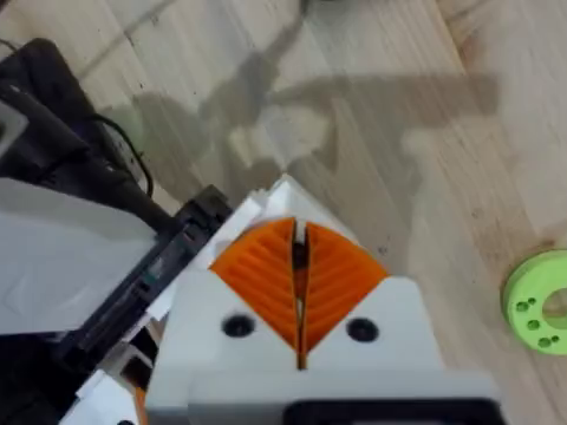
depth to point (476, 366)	38.2cm
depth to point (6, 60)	34.7cm
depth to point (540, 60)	31.8cm
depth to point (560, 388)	37.8cm
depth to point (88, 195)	19.7cm
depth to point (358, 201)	35.9cm
